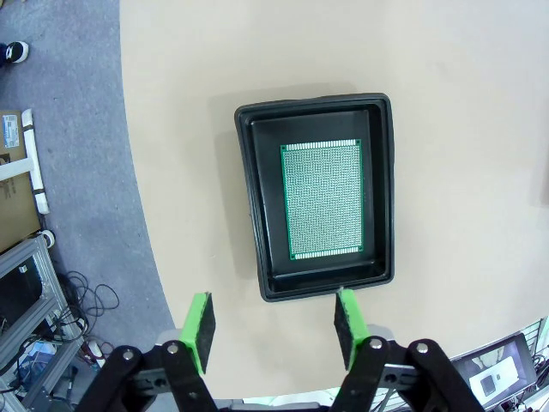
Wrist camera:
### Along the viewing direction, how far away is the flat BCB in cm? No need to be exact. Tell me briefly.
Roughly 30 centimetres.

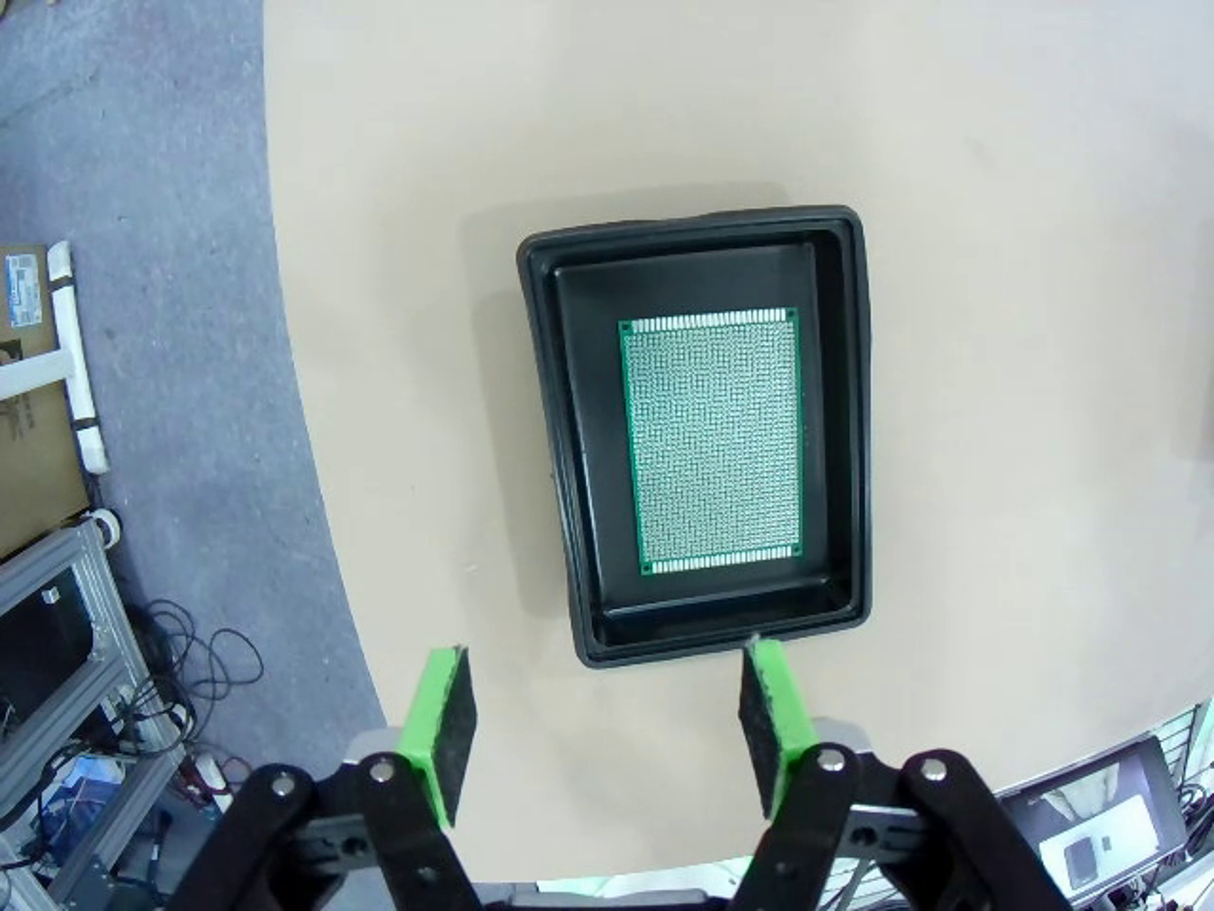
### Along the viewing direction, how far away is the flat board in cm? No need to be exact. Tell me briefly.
Roughly 30 centimetres.

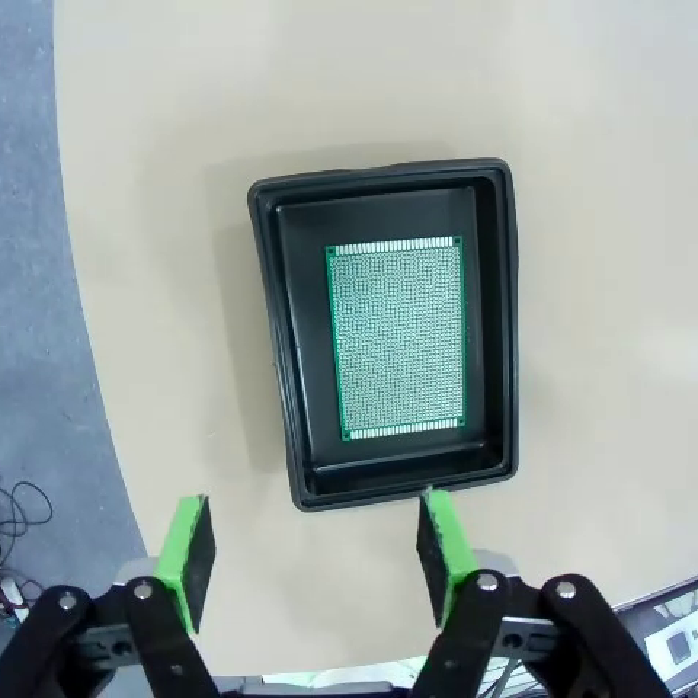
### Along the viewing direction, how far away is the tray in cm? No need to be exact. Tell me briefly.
Roughly 28 centimetres.

